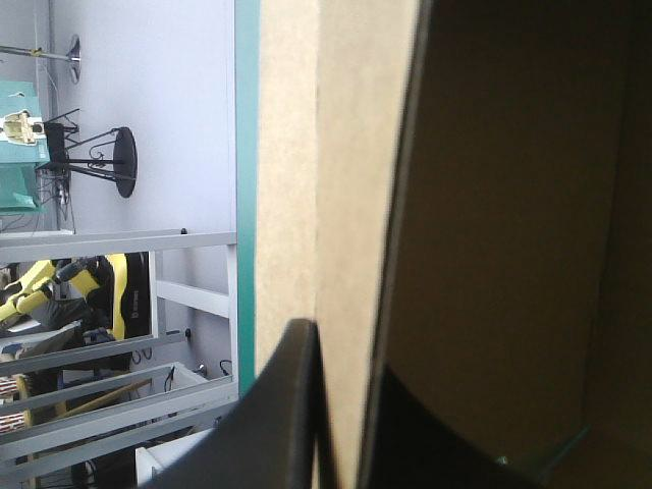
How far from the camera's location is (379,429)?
72 mm

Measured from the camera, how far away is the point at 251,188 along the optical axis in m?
0.54

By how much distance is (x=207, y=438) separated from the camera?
0.07m

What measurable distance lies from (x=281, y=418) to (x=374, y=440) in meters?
0.01

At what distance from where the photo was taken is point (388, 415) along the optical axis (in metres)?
0.08

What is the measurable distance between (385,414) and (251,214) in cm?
47.9

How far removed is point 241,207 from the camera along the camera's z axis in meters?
0.56

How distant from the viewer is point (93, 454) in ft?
6.03

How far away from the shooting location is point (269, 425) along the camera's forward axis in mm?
73

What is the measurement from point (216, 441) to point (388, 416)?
0.99 inches

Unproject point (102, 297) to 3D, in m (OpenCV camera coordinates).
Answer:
(-1.473, 0.530, 3.409)

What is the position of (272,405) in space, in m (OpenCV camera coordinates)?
(-0.008, 0.029, 0.079)

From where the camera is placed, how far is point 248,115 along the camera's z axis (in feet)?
1.79

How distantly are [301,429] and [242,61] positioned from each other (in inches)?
20.70

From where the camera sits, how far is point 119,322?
10.858 feet

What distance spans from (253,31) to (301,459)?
0.52 metres

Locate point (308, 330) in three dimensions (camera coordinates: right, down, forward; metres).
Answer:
(-0.003, 0.024, 0.106)
